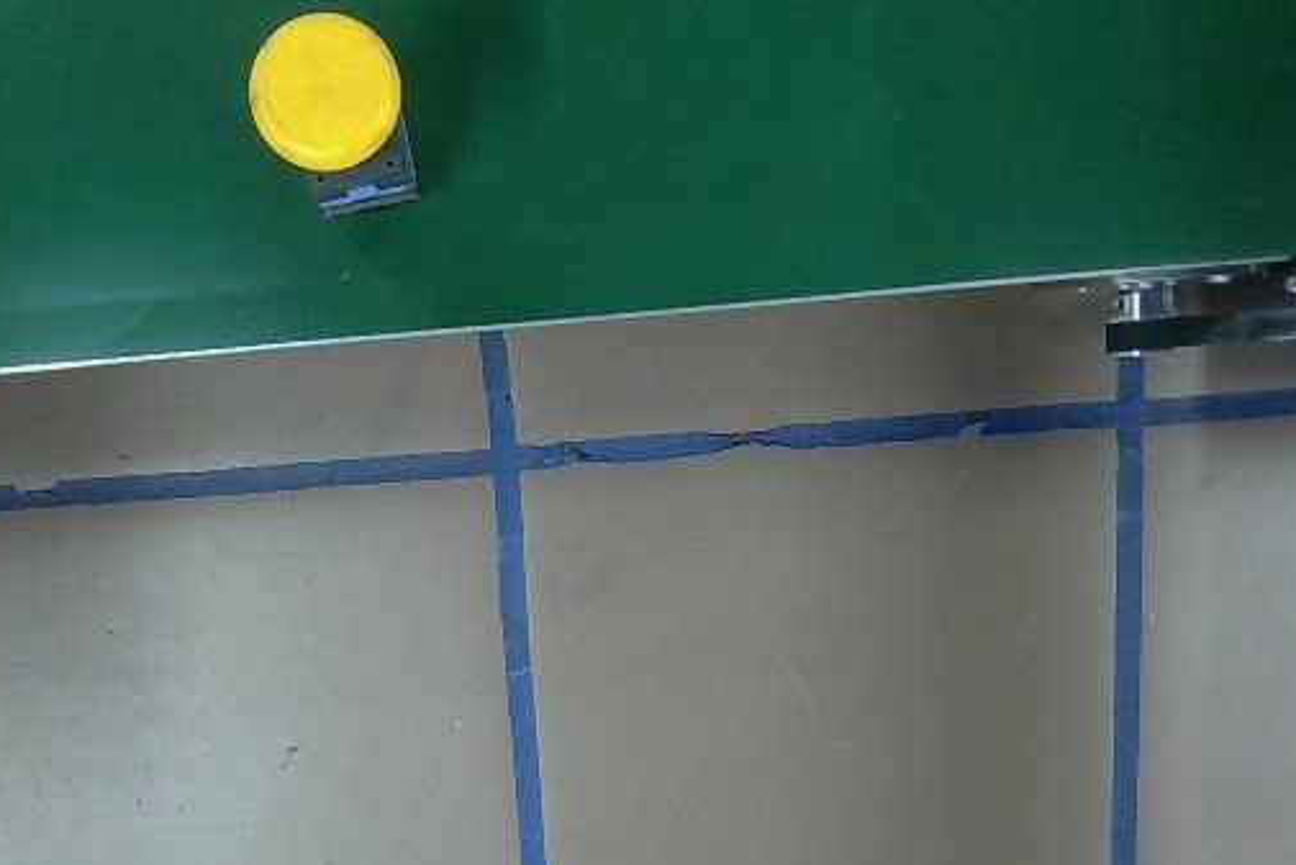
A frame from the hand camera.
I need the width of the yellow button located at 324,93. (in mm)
about 41 mm
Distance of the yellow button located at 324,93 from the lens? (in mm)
about 328 mm
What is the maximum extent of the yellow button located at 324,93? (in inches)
about 2.3 in
